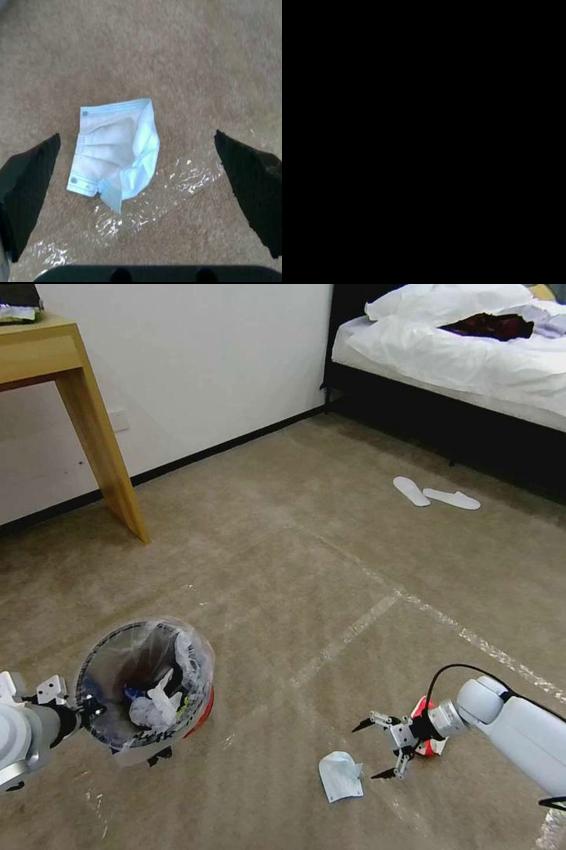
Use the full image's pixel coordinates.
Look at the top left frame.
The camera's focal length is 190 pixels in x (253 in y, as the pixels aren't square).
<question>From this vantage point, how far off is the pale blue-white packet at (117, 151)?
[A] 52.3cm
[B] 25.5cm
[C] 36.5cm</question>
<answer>B</answer>
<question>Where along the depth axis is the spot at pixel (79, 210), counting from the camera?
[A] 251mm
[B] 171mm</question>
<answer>A</answer>
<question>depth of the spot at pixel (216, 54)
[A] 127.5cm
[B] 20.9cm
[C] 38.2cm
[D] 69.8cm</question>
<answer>C</answer>
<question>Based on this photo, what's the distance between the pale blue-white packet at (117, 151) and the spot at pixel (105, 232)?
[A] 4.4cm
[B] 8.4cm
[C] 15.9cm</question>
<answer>B</answer>
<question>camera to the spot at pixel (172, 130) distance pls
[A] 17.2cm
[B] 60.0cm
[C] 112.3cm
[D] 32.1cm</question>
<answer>D</answer>
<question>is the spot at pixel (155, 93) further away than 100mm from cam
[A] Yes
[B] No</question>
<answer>A</answer>
